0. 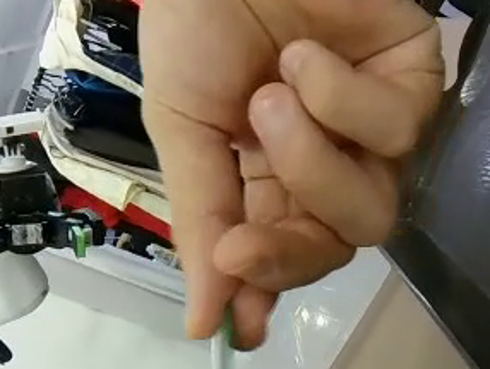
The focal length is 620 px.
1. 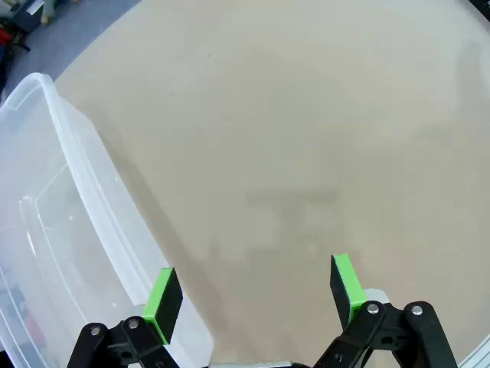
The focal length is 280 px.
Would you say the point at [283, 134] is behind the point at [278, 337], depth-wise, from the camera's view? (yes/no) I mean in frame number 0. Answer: No.
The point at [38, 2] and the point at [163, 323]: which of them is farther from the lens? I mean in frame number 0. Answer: The point at [38, 2] is farther.
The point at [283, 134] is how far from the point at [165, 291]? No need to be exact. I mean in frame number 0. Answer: Roughly 2.0 m.
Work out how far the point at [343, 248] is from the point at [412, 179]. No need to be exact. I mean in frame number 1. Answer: About 0.1 m apart.
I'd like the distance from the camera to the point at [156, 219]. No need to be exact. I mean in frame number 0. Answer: 1.9 m from the camera.
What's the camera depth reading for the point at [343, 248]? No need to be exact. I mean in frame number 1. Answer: About 0.2 m.
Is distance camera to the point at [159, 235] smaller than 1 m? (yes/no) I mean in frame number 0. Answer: No.
